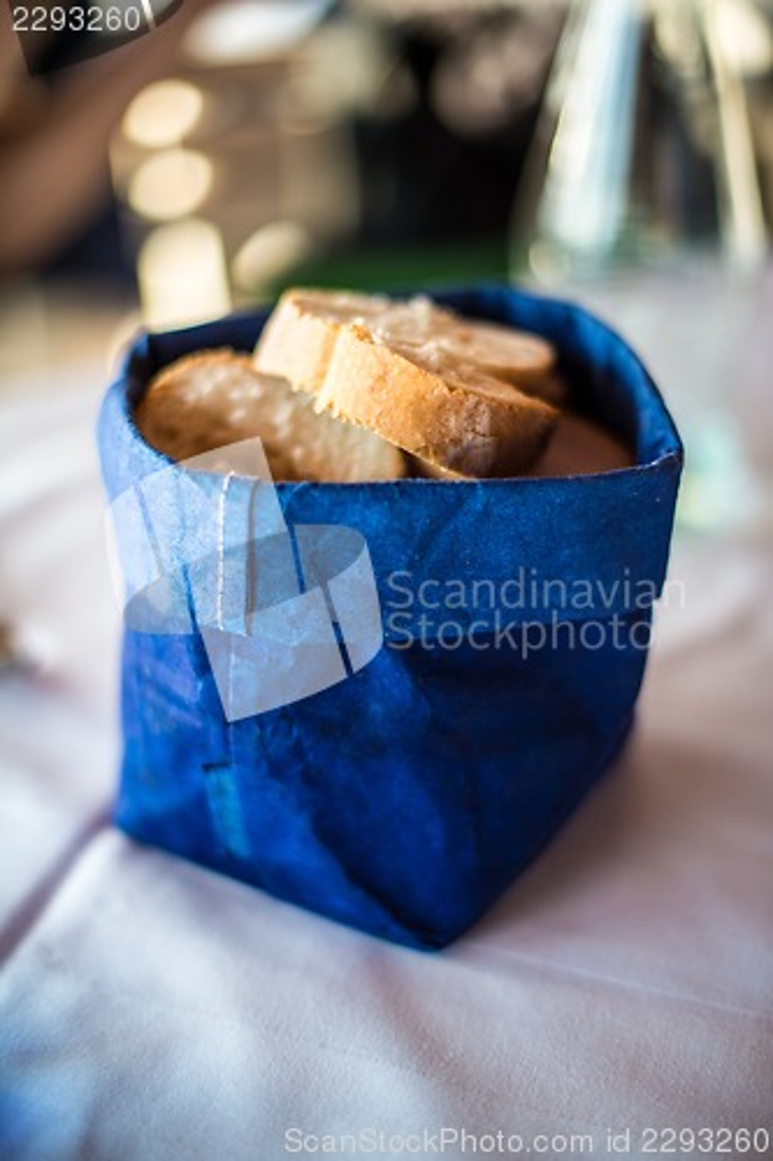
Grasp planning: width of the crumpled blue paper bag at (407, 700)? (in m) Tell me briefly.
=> 0.162m wide.
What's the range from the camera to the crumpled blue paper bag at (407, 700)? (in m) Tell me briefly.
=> Roughly 0.407m from the viewpoint.
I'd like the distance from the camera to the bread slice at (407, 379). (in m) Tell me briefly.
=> Roughly 0.430m.
